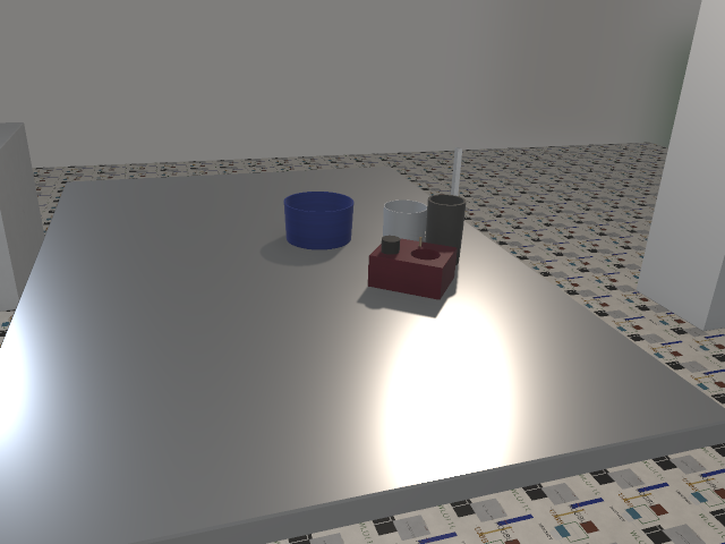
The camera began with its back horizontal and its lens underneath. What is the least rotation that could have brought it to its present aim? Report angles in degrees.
66°
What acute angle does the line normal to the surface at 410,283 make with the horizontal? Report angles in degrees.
0°
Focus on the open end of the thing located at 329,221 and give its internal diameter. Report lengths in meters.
0.11 m
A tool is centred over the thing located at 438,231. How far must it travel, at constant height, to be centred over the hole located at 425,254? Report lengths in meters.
0.10 m
